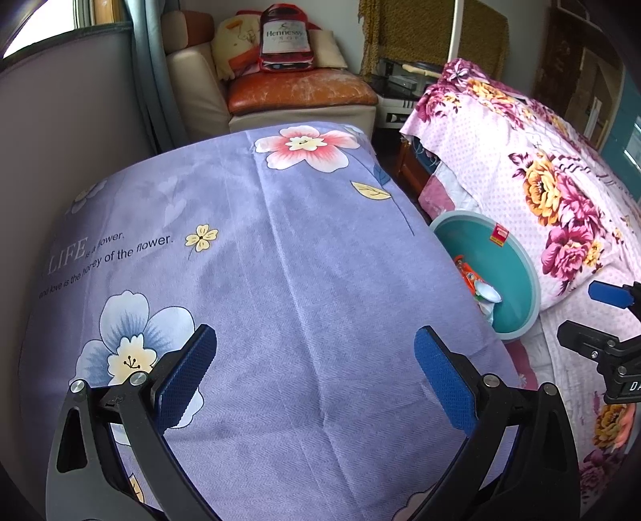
Depth reading at the purple flowered cloth at pixel (281, 281)? [meters] Round it. 0.23 m
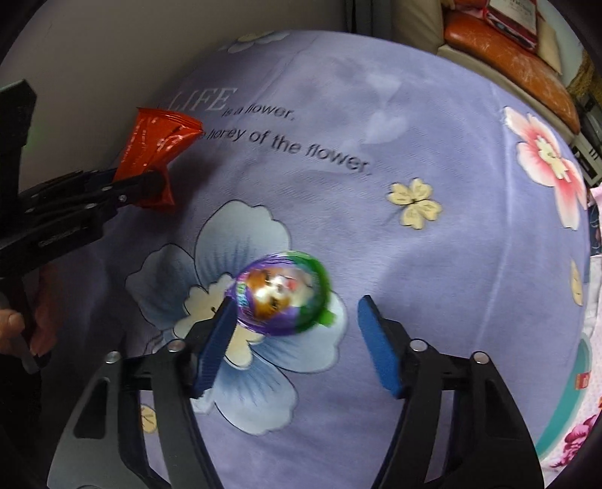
Depth reading at point (109, 161)? [meters] Round it. 0.26 m
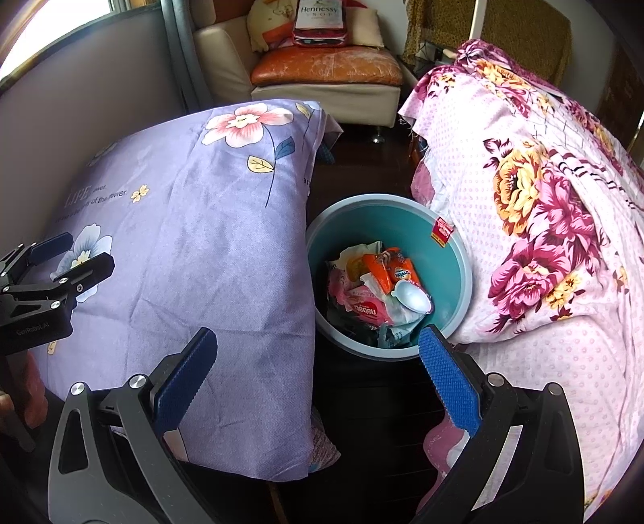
Depth reading at the teal bin at pixel (451, 258)? [meters] Round it. 0.32 m
